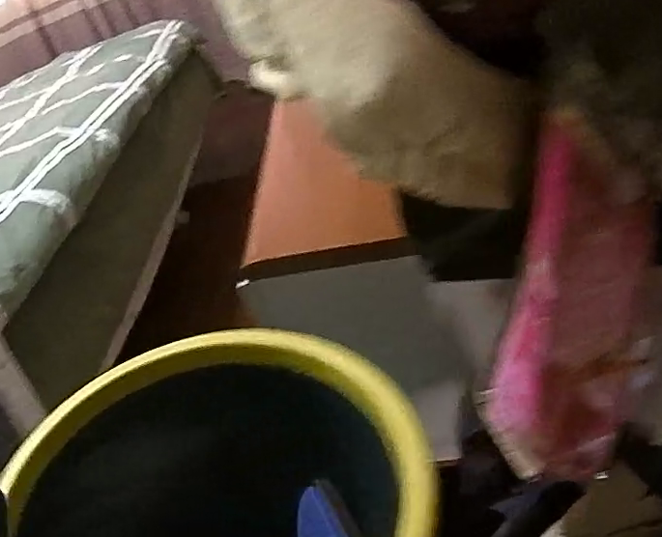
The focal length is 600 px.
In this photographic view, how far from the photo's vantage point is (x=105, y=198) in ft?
3.951

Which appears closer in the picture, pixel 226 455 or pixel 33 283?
pixel 226 455

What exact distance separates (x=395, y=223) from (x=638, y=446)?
1.479 ft

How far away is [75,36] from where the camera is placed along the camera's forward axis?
9.024ft

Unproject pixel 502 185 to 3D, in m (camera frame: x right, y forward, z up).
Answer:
(0.081, 0.266, 0.039)

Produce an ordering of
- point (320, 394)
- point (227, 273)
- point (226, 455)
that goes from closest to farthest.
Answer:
point (320, 394) < point (226, 455) < point (227, 273)

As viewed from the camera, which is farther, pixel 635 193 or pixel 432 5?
pixel 432 5

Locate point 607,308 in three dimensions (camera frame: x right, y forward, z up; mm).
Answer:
(90, 175, -9)

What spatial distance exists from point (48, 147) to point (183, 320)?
0.674 meters

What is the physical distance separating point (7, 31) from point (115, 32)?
2.067 feet

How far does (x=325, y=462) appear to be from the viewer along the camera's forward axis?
35.6cm

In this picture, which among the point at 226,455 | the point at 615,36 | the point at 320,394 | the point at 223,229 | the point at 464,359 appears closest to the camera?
the point at 615,36

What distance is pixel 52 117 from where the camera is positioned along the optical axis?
138.3 cm

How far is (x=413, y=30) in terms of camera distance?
212mm

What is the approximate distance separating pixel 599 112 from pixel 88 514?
0.344 m

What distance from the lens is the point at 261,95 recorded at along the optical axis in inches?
111.07

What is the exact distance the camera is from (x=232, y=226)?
6.681ft

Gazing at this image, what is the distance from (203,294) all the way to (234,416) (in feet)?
4.662

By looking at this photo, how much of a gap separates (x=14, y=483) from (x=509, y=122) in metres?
0.311

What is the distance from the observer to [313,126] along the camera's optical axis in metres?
0.901

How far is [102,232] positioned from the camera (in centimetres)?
116.9

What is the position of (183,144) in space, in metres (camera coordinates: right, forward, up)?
(-0.430, 1.731, 0.380)

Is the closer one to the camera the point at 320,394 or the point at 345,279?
the point at 320,394
